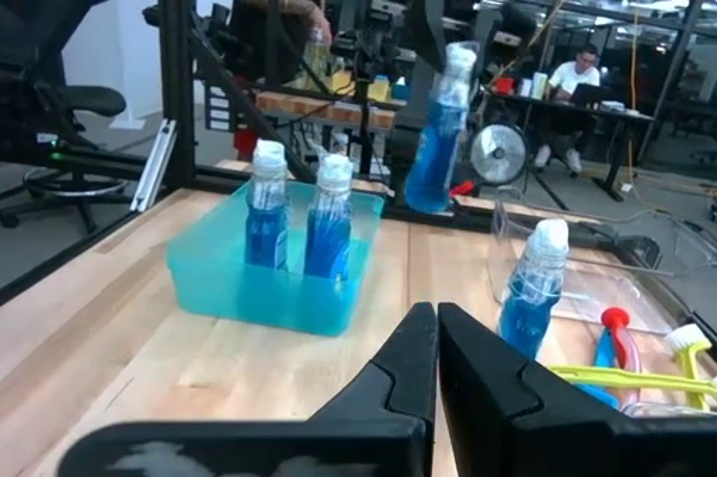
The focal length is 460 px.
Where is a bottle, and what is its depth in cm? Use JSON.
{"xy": [536, 278], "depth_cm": 33.3}
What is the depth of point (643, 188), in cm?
471.1
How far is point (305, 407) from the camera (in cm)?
36.4
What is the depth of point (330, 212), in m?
0.414
